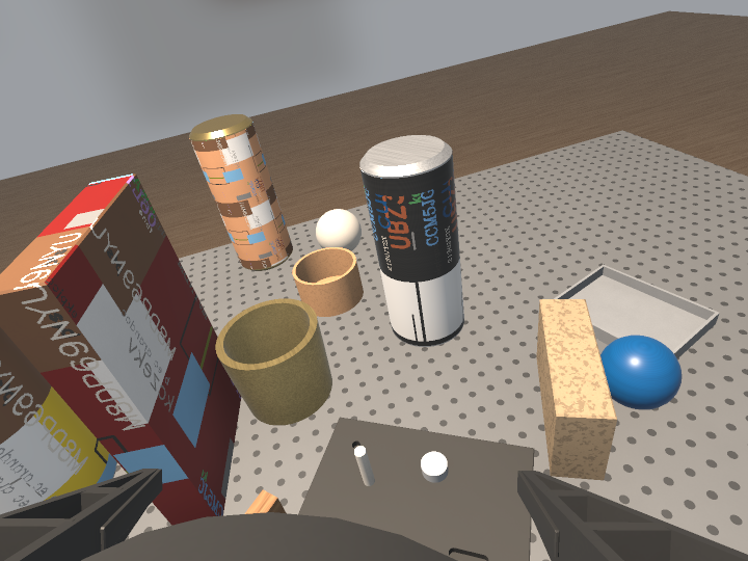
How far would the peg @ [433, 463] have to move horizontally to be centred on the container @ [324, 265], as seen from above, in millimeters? 186
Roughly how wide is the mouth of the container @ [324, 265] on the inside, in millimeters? 47
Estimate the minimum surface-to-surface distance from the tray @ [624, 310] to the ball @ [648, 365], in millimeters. 8
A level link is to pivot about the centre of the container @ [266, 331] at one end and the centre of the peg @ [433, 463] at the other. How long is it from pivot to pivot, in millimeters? 118
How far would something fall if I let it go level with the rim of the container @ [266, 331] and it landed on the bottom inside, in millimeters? 46
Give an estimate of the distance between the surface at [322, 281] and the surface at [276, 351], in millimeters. 96
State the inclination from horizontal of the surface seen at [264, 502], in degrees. 0
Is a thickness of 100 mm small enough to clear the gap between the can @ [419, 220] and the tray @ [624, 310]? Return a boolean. False
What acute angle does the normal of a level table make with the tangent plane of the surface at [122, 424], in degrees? 0
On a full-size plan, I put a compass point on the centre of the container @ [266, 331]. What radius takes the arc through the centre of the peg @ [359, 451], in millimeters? 97
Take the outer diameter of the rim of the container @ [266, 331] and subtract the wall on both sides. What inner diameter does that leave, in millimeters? 53
